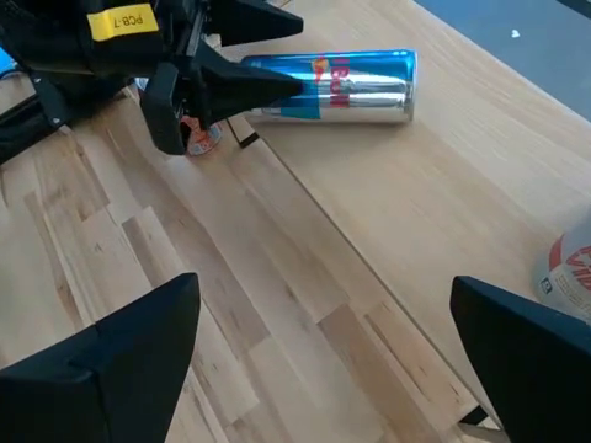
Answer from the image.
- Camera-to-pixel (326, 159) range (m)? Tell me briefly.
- Pixel (326, 159) appears at a camera distance of 0.317 m.
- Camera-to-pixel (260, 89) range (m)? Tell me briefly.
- Pixel (260, 89) appears at a camera distance of 0.285 m.
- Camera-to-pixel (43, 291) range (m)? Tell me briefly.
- Pixel (43, 291) appears at a camera distance of 0.489 m.
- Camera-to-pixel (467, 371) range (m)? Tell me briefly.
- Pixel (467, 371) appears at a camera distance of 0.234 m.
